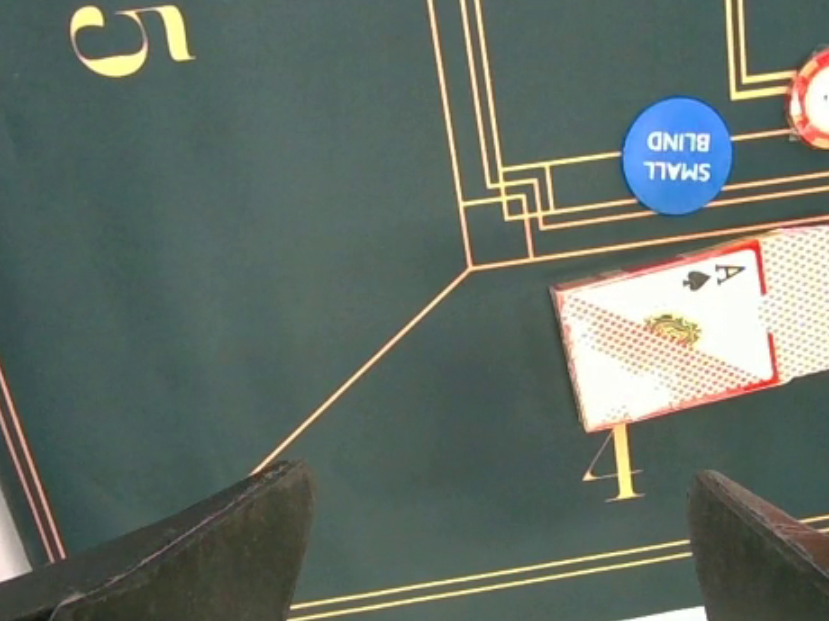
Were the photo reflected across its horizontal midline, where would the blue disc end up, left or right?
a. left
b. right
b
Is it true that the blue disc is anywhere but the left half of the image?
a. no
b. yes
b
